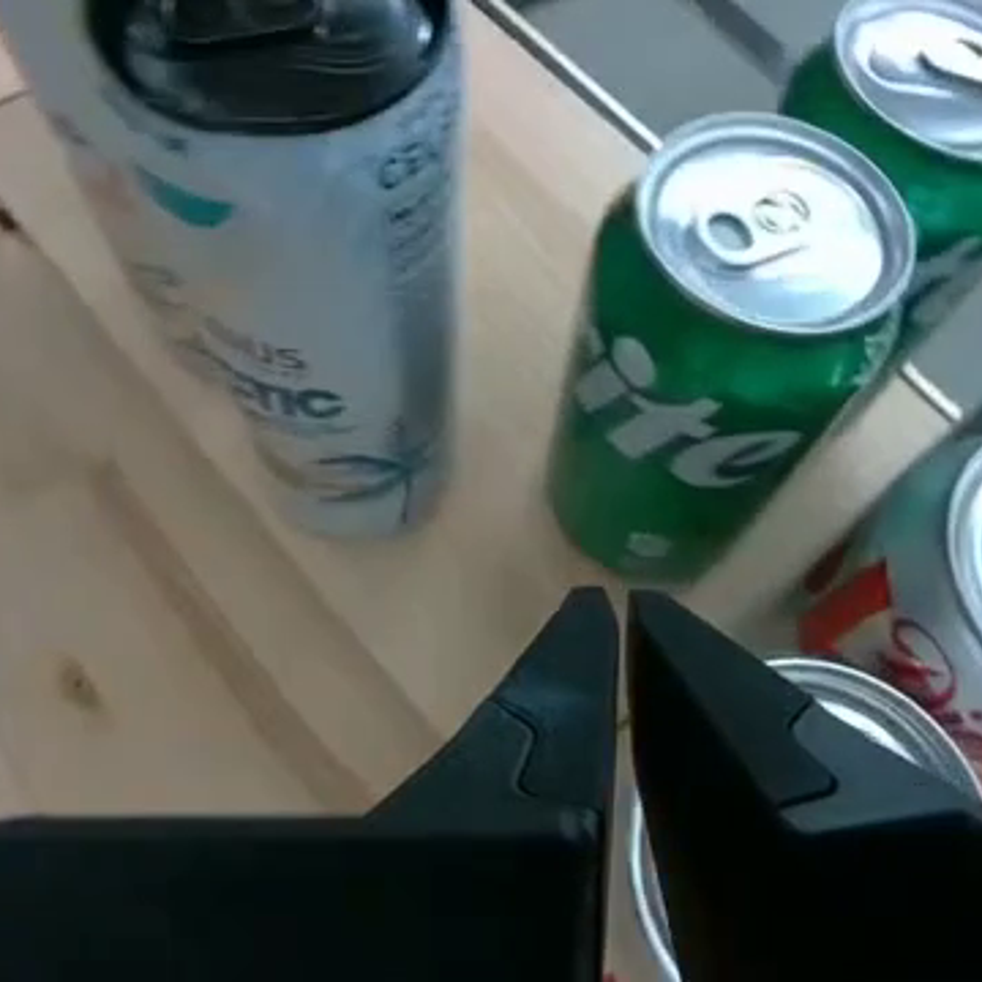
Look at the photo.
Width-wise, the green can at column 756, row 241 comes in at 5.9cm.
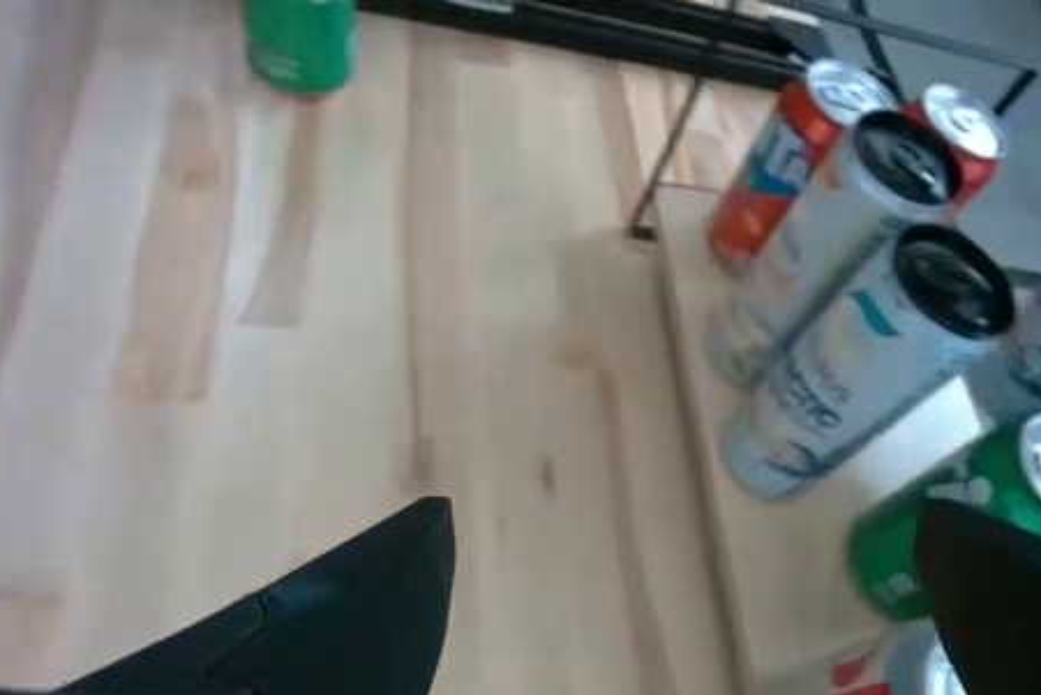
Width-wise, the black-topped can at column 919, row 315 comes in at 5.2cm.
